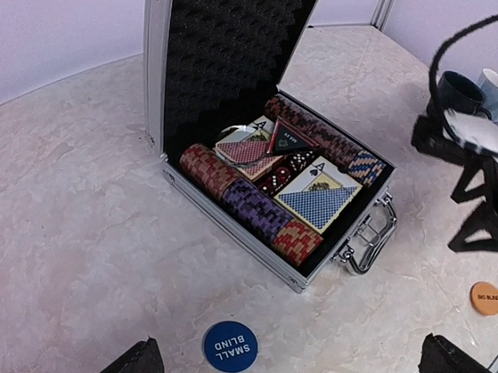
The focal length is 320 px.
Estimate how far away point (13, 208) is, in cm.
28.8
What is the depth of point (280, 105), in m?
0.40
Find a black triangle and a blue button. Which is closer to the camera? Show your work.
Black triangle: at (288, 141), depth ≈ 37.7 cm
Blue button: at (230, 344), depth ≈ 26.3 cm
Compare the depths: 26.3 < 37.7
Closer to the camera: blue button
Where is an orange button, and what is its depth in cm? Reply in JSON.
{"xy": [485, 296], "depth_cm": 33.2}
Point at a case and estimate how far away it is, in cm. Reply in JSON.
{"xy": [220, 45], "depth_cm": 27.2}
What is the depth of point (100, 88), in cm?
42.7
